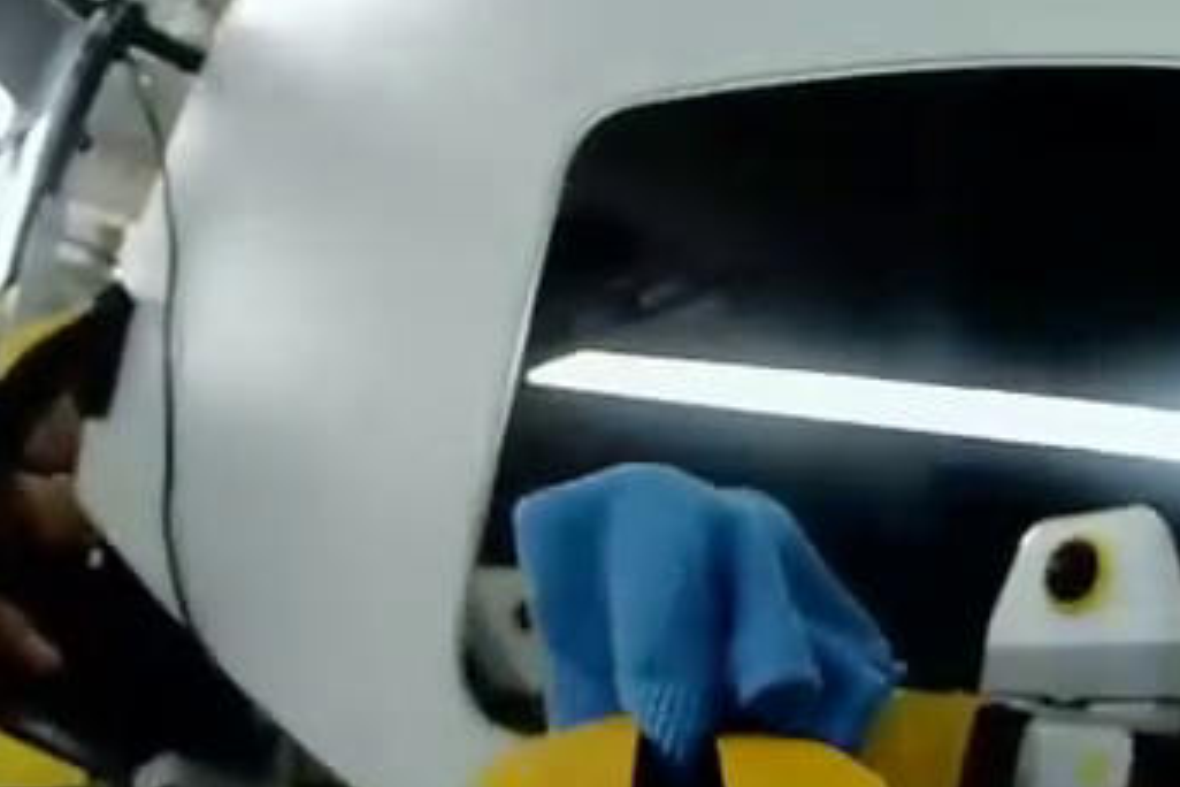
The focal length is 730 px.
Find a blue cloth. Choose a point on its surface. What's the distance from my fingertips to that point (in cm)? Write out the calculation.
Where the fingertips would meet: pixel (705, 694), depth: about 12.8 cm
Blue cloth: pixel (691, 612), depth: about 10.8 cm
Forward = object depth - fingertip depth = 10.8 - 12.8 = -2.0 cm
Right of the fingertips: about -0.4 cm
Down from the fingertips: about -2.2 cm
Distance = sqrt(forward^2 + right^2 + down^2) = sqrt((-2.0)^2 + (-0.4)^2 + (-2.2)^2) = 3.0 cm
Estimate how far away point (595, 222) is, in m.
0.18
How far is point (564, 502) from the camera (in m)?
0.12
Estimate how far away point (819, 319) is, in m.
0.14
